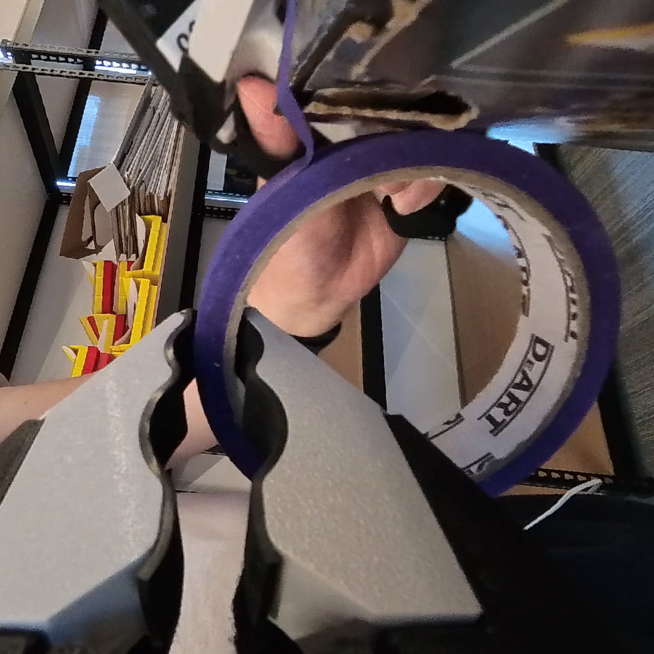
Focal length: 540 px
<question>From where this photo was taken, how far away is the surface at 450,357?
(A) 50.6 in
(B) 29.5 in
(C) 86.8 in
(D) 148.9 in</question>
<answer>(C)</answer>
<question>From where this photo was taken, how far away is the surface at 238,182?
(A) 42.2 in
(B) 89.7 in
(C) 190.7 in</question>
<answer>(B)</answer>
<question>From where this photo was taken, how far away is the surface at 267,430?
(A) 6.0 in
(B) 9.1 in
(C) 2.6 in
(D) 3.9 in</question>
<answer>(D)</answer>
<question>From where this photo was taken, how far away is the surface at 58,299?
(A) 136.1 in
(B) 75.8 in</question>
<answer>(B)</answer>
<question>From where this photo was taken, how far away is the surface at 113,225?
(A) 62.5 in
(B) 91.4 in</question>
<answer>(A)</answer>
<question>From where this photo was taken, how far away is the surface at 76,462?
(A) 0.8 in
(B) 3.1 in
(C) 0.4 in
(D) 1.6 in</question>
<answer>(B)</answer>
